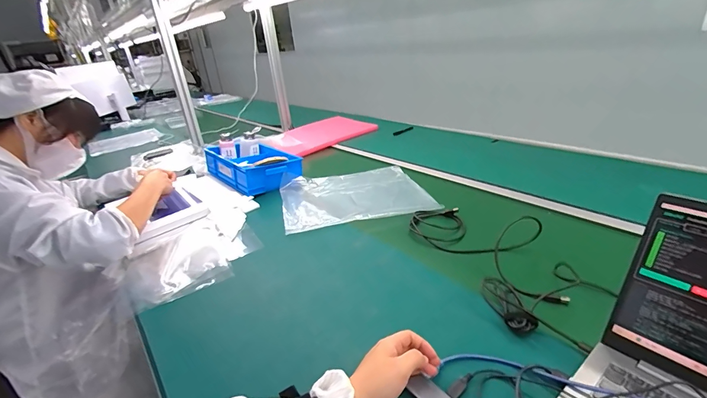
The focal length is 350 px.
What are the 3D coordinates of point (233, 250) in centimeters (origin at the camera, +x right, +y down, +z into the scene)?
(-28.5, 12.2, 82.9)

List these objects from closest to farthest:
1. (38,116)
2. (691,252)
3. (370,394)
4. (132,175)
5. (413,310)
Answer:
(370,394)
(691,252)
(413,310)
(38,116)
(132,175)

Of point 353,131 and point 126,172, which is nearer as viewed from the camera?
point 126,172

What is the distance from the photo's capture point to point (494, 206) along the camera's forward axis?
3.035 feet

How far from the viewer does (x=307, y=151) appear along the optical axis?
1.58 m

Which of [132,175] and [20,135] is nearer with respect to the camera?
[20,135]

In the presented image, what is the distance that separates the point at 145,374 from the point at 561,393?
1.01m

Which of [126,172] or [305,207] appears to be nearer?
[305,207]

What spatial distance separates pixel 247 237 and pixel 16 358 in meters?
0.61

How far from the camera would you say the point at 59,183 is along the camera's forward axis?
128.2 centimetres

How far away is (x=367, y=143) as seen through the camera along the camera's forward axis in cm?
167.7

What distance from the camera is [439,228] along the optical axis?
0.80 m

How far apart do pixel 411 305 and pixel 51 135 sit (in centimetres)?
101.5

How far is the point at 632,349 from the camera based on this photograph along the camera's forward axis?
0.44m

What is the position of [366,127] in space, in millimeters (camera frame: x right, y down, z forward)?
(69, -367, 1793)

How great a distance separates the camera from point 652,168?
4.221ft

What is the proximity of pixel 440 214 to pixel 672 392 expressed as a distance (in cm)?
52.2

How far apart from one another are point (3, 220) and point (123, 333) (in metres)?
0.35

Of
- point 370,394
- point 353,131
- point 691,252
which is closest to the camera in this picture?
point 370,394

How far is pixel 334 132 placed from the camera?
173.1 centimetres

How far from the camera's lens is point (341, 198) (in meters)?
1.05

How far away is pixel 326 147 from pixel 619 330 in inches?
51.80

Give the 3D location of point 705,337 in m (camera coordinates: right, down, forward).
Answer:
(0.398, 0.157, 0.394)
